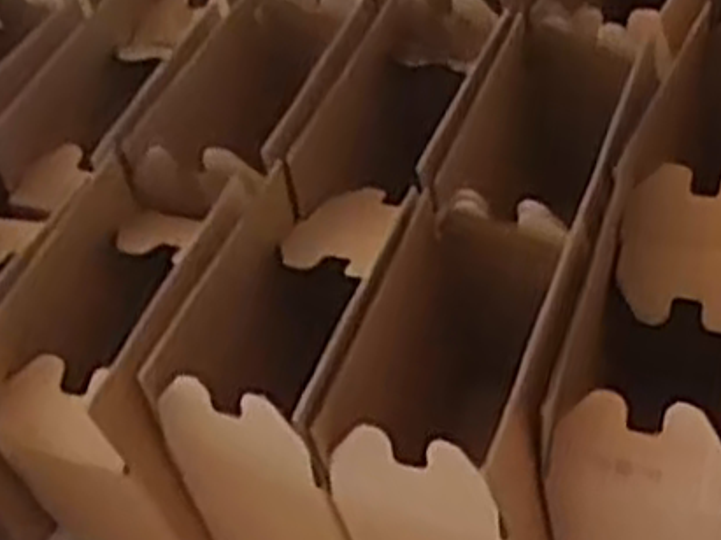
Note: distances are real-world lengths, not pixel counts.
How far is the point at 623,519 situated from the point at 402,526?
12.0cm

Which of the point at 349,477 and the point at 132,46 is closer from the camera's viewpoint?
the point at 349,477

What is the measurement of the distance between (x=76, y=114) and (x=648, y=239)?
464 millimetres

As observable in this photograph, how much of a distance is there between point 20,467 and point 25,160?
0.262 metres

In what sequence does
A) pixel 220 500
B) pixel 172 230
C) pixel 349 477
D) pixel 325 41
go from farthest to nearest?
pixel 325 41 > pixel 172 230 > pixel 220 500 > pixel 349 477

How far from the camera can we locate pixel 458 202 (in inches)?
29.67

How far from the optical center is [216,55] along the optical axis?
990 mm

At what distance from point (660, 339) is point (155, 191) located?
0.356m

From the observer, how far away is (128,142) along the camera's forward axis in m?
0.847

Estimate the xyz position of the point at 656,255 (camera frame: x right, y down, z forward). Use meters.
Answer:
(0.188, -0.010, 0.753)

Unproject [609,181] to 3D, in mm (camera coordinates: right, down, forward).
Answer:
(155, -56, 745)

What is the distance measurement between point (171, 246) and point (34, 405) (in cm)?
14.6

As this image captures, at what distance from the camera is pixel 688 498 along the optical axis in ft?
2.019

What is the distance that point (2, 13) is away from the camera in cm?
107.5

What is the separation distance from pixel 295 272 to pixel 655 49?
32.1 cm

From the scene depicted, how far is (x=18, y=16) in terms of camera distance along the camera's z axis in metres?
1.076

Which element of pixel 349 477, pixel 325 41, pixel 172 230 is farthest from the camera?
pixel 325 41

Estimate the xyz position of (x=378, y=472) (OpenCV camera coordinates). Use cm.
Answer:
(0.9, 10.6, 63.1)

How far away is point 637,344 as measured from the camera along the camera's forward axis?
29.82 inches

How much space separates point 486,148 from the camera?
0.756 metres

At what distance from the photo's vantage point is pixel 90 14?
3.266 feet

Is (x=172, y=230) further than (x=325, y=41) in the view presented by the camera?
No
